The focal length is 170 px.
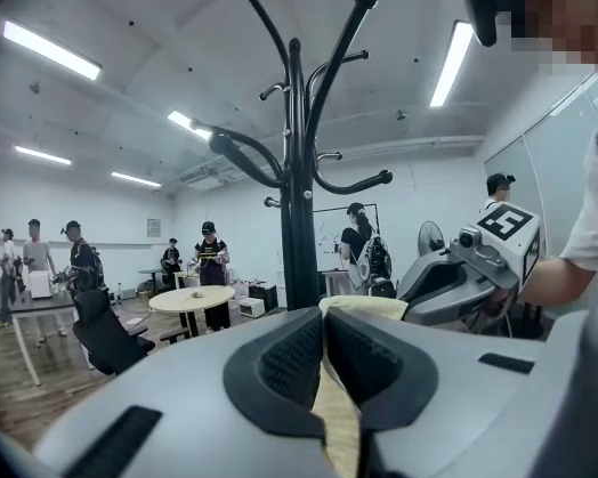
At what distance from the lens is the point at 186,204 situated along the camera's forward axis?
4.971 meters

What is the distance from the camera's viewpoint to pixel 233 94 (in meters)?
2.222

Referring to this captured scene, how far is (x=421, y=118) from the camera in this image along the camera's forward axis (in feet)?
7.621

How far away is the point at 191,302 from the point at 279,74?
321.1 centimetres

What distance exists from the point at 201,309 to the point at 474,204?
14.327 ft

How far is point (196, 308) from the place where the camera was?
4.922 feet

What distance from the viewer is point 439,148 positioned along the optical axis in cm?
247.1

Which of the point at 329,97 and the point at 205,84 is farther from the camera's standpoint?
the point at 329,97

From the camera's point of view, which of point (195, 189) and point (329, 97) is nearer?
point (329, 97)

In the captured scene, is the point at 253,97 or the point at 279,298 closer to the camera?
the point at 253,97

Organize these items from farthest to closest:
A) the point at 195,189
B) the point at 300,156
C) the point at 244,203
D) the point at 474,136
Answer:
1. the point at 195,189
2. the point at 244,203
3. the point at 474,136
4. the point at 300,156

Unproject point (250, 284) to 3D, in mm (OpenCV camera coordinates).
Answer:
(-990, 929, 3479)

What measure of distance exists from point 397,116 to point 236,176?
10.546 ft

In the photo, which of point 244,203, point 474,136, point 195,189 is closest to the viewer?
point 474,136

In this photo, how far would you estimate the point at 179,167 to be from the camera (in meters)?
3.928

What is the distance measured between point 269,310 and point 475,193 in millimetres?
4544

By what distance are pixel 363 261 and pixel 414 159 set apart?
106.07 inches

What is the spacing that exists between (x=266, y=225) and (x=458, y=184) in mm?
3993

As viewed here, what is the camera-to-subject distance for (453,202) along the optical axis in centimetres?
237.4

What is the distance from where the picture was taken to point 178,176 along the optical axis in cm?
365.7

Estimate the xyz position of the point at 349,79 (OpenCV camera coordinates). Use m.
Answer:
(0.747, -2.589, 2.054)

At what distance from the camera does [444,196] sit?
2448mm

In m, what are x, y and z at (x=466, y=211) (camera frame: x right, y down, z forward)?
(3.021, -0.452, 2.269)
